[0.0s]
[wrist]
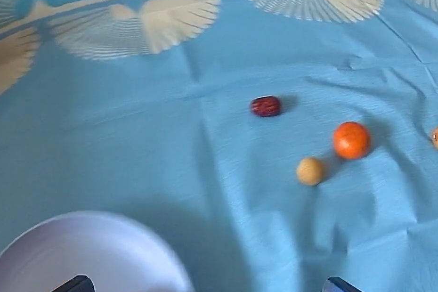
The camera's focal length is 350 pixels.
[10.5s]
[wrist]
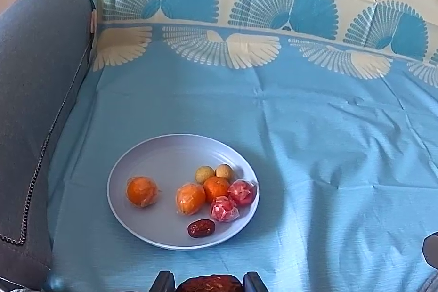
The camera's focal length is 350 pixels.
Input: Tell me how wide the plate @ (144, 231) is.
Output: about 200mm
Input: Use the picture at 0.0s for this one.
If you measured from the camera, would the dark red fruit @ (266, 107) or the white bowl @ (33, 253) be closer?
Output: the white bowl
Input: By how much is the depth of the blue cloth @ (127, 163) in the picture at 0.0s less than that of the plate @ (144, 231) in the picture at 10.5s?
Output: 72mm
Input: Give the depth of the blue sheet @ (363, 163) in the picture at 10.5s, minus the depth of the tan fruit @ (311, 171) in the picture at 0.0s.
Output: 231mm
